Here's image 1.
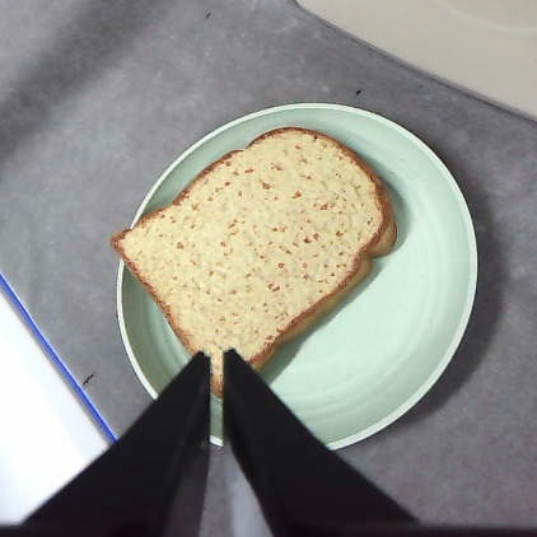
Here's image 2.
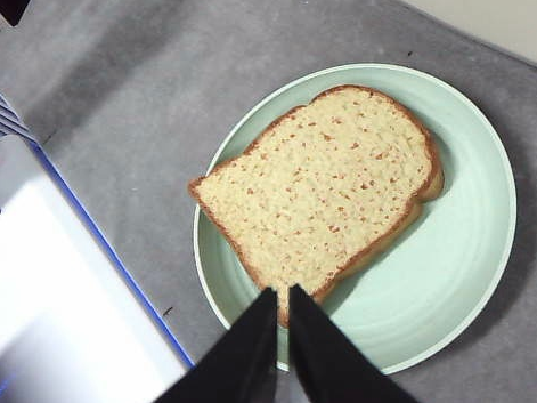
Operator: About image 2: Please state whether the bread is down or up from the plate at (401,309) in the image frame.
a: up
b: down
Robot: a
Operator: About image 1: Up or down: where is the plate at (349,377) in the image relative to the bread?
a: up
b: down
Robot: b
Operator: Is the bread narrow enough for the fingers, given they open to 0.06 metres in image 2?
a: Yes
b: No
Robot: b
